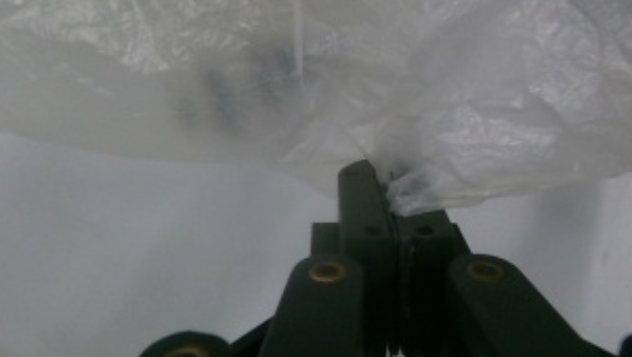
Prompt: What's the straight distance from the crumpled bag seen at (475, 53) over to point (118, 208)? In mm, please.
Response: 129 millimeters.

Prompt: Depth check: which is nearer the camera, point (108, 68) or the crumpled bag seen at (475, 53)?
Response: The crumpled bag seen at (475, 53).

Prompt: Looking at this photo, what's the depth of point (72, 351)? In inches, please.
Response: 5.8 inches.

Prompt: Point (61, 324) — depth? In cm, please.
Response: 15.0 centimeters.

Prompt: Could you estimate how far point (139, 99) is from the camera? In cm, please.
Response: 12.8 centimeters.

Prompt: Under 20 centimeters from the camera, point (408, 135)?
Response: Yes.

